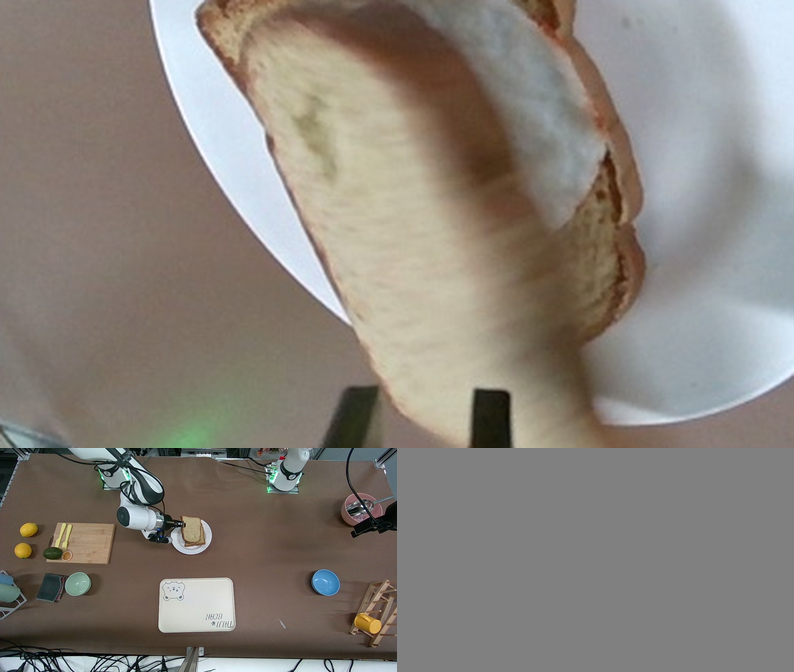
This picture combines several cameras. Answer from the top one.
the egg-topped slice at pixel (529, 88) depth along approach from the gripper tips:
1.8in
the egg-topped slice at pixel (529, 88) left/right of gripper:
right
